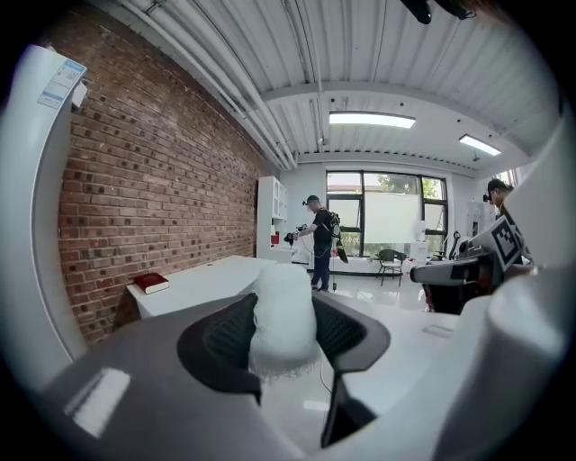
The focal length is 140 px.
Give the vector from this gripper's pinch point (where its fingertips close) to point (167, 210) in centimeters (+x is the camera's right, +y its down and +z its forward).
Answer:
(-87.8, -18.3, 71.7)

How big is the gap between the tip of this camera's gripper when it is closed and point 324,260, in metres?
2.023

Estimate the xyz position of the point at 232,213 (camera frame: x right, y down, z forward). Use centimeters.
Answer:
(-64.4, -17.2, 162.3)

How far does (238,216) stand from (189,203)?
0.769 metres

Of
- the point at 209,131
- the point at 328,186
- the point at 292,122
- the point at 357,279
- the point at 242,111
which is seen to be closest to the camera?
the point at 209,131

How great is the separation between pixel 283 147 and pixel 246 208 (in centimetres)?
129.9

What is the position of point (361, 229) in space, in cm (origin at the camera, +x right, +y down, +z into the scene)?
(194.0, 3.8, 315.0)

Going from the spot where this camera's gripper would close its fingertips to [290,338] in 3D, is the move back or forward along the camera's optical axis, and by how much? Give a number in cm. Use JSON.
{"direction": "back", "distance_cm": 3.5}

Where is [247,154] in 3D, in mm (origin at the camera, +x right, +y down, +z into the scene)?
(-556, -1094, 1844)

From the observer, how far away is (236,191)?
1.670 meters

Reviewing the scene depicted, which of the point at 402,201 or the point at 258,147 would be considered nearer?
the point at 258,147

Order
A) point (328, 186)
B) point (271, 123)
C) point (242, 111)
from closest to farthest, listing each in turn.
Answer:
point (242, 111) < point (271, 123) < point (328, 186)

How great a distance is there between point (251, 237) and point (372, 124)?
9.478 ft

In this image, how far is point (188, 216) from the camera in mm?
1020

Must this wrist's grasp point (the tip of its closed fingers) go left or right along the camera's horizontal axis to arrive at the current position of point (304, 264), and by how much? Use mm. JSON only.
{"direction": "right", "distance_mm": 286}

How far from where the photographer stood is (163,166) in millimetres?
743

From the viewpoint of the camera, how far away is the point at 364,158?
2.774 m

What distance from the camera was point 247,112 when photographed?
141.4 centimetres

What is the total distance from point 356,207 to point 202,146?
135.13 inches

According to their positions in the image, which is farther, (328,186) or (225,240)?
(328,186)

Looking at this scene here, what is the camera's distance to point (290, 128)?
219.3cm

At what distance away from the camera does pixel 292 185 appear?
10.759ft

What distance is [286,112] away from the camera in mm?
1774

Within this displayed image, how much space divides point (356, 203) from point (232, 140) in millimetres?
3108

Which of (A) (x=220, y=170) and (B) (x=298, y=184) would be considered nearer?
(A) (x=220, y=170)

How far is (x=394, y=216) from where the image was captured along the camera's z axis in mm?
2990

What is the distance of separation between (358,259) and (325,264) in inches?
57.56
